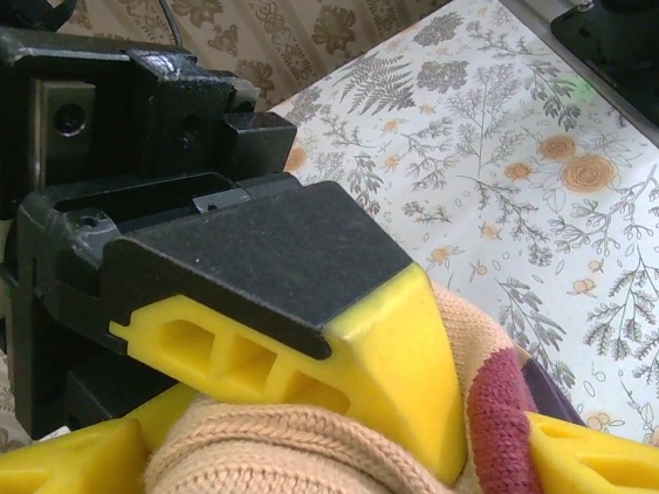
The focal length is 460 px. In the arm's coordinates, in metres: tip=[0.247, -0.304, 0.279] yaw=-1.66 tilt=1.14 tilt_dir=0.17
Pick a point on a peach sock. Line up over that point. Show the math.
Peach sock: at (282, 482)
Going straight down, the gripper lands at: (317, 438)
Error right in the image ≈ 0.011 m (as if seen from straight overhead; perspective puts the point's pixel left of the landing spot)
Error up in the image ≈ -0.014 m
Image right, in the arm's axes = (cos(yaw), sin(yaw)) = (cos(-1.66), sin(-1.66)) = (-0.089, -0.996)
Image up, in the arm's axes = (-sin(yaw), cos(yaw)) = (0.996, -0.089)
Move = error right × image right + error up × image up = 0.011 × (-0.089, -0.996) + (-0.014) × (0.996, -0.089) = (-0.015, -0.010) m
Goal = tip + move = (0.247, -0.304) + (-0.015, -0.010) = (0.232, -0.314) m
Length of the move = √((-0.015)² + (-0.010)²) = 0.018 m
Already lined up (within 0.02 m)? 0.018 < 0.02, so yes
